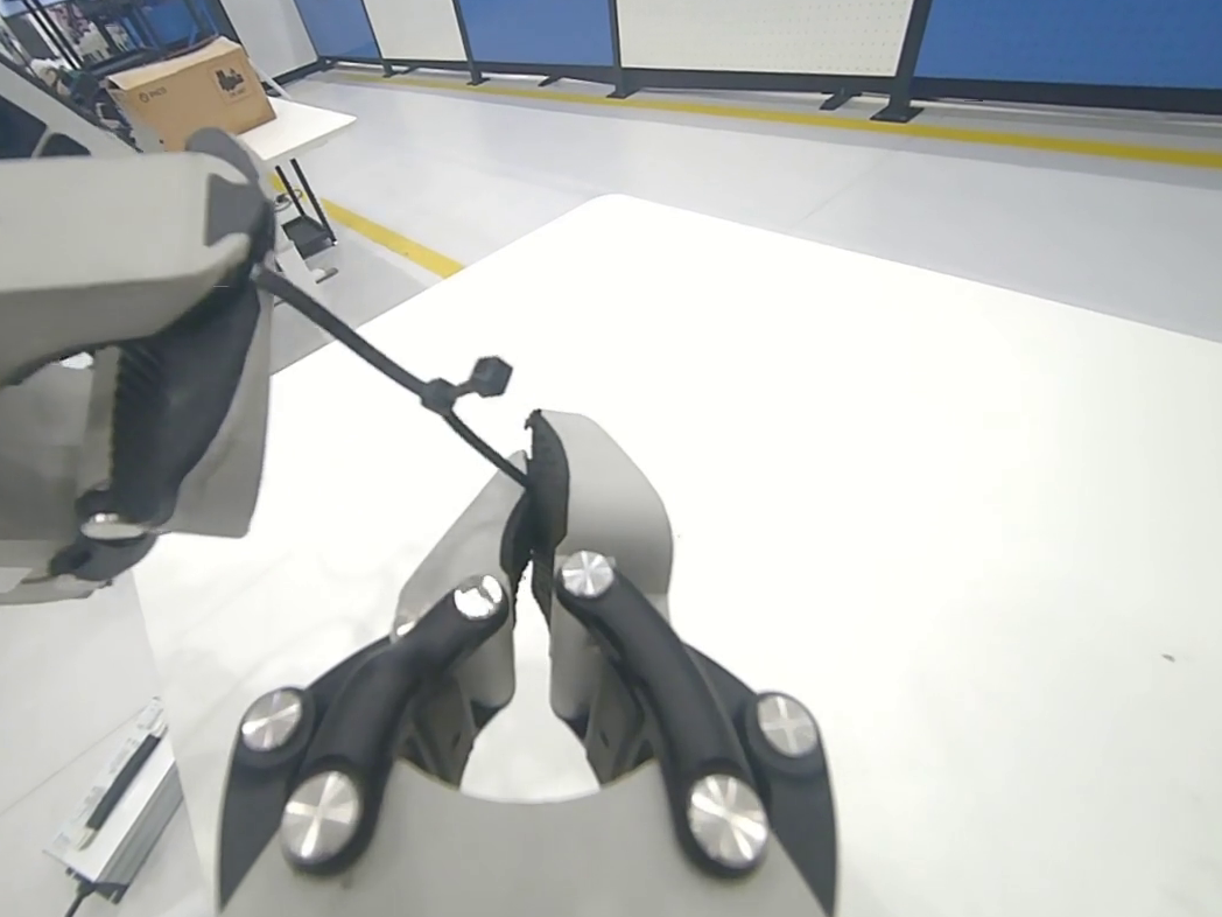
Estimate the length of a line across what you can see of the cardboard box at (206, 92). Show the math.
True span ≈ 32.1 cm
Endpoints: (130, 118), (257, 76)
Span in the image = √((257 - 130)² + (118 - 76)²) = 134 px
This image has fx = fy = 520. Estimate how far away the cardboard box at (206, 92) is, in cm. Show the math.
Distance from the camera = focal length × true span / span in the image = 520 × 32.1 / 134 = 124.6 cm
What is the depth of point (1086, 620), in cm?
22.8
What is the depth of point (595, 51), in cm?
274.3
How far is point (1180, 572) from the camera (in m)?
0.232
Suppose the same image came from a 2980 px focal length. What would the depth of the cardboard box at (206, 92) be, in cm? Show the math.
Distance from the camera = focal length × true span / span in the image = 2980 × 32.1 / 134 = 713.9 cm
